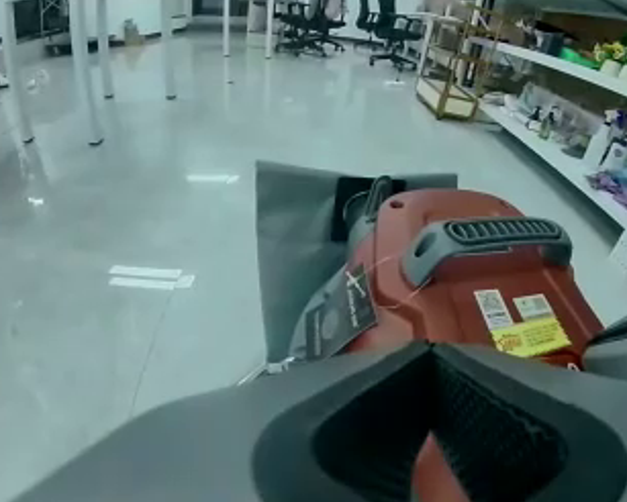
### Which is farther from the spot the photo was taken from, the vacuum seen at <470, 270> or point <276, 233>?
point <276, 233>

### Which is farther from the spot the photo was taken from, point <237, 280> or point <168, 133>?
point <168, 133>

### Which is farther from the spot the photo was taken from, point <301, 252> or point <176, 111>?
point <176, 111>

